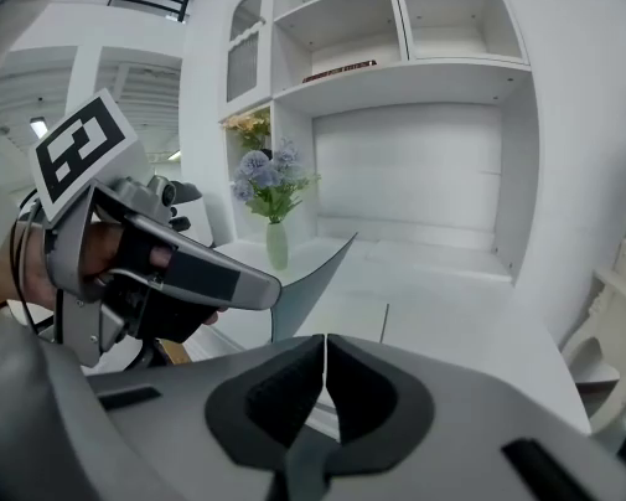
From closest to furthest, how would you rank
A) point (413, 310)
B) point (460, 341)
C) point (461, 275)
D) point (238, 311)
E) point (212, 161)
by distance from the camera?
point (460, 341) < point (413, 310) < point (238, 311) < point (461, 275) < point (212, 161)

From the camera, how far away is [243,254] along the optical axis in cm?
64.5

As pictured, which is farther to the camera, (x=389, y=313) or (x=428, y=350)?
(x=389, y=313)

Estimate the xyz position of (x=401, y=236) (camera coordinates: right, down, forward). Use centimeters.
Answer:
(32.9, -5.3, 65.2)

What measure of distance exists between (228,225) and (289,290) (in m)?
1.241

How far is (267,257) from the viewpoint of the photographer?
0.610 metres

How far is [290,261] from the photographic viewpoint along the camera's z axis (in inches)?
22.85

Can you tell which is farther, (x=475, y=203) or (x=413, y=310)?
(x=475, y=203)

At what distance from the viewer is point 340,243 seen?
2.334ft

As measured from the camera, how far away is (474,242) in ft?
1.672

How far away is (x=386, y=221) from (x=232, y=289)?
660 mm

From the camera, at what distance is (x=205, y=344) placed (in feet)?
1.293

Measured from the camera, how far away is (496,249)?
0.442m

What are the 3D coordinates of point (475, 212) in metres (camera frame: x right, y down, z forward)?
(0.545, -0.125, 0.493)

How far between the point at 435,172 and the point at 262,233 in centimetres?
76.0

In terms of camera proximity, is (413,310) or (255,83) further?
(255,83)

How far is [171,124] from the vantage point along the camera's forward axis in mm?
2818

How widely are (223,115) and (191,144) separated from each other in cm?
97.2

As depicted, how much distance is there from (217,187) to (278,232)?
0.989m

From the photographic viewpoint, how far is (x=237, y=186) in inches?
14.11

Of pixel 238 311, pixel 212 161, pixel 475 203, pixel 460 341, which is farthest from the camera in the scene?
pixel 212 161

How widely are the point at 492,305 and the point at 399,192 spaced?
473 millimetres

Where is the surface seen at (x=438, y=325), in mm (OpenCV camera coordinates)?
(209, 129, 265)
